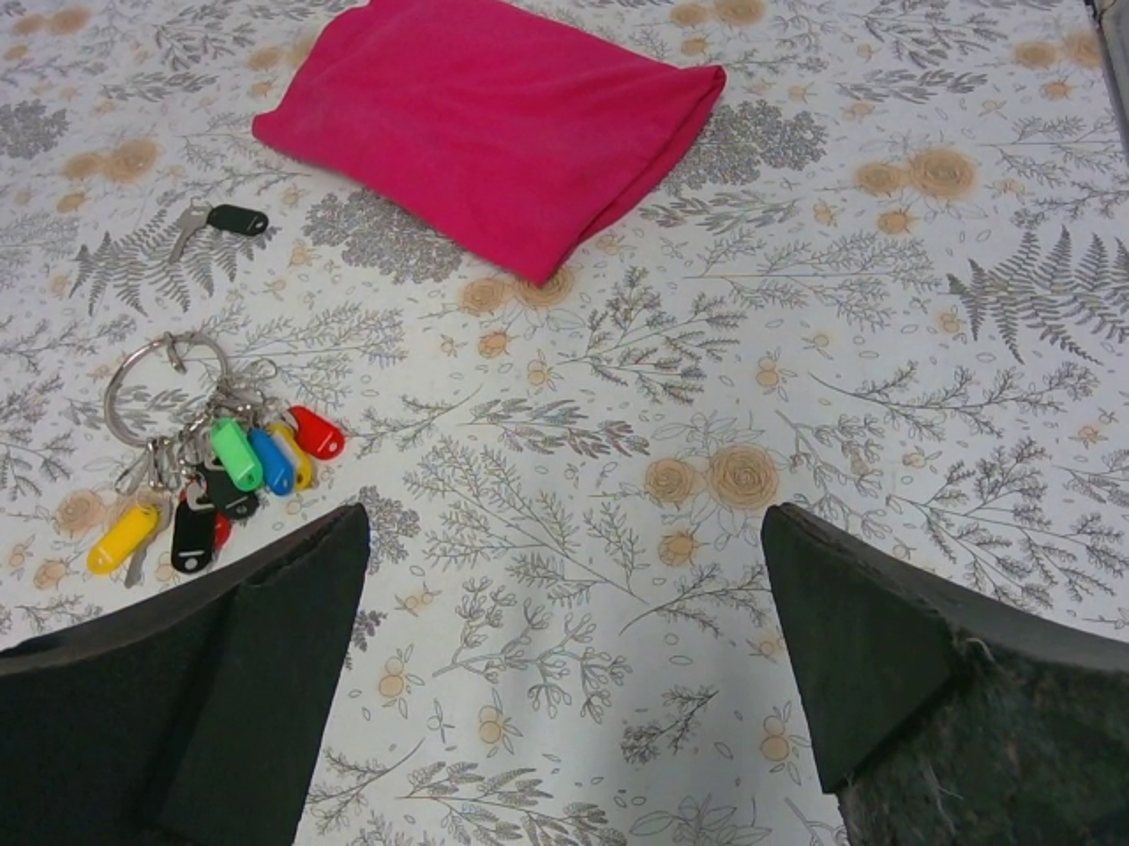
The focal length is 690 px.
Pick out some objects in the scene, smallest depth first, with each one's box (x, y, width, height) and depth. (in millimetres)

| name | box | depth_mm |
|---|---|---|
| key with black tag | [171, 483, 48, 92] | 389 |
| key with black tag | [196, 456, 63, 66] | 403 |
| key ring with colorful tags | [88, 331, 256, 256] | 410 |
| red cloth | [252, 0, 473, 286] | 491 |
| key with black tag | [206, 204, 64, 32] | 502 |
| key with black tag | [168, 203, 44, 61] | 512 |

